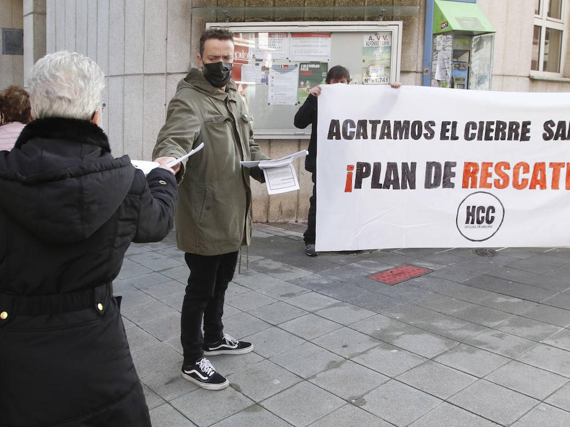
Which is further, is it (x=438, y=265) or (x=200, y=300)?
(x=438, y=265)

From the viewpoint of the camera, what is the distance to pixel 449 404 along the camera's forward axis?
3190 millimetres

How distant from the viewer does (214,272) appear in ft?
11.3

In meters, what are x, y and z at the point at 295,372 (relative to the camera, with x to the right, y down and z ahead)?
(0.07, 0.99, 3.62)

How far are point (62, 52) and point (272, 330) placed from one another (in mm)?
2822

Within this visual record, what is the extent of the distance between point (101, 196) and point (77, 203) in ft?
0.24

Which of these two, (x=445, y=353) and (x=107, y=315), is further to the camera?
(x=445, y=353)

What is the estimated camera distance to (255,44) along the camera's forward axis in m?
7.70

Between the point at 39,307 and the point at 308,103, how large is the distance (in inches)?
183

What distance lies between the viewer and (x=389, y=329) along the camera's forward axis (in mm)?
4287

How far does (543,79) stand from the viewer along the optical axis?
8.77 m

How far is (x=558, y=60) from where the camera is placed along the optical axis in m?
9.70

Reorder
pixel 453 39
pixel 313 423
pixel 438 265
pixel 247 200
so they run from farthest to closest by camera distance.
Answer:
1. pixel 453 39
2. pixel 438 265
3. pixel 247 200
4. pixel 313 423

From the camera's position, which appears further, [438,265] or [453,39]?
[453,39]

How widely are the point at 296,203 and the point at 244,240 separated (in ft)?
14.9

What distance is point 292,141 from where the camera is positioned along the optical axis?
313 inches

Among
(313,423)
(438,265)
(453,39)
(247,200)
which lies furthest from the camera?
(453,39)

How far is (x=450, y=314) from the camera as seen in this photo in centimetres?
459

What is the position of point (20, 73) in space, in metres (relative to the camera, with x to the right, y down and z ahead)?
(-5.81, -3.08, 12.97)

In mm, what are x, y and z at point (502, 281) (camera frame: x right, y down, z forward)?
(2045, 639, 5482)

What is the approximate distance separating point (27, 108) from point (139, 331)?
179 centimetres

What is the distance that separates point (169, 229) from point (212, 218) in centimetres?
122

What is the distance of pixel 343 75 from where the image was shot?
19.5 ft
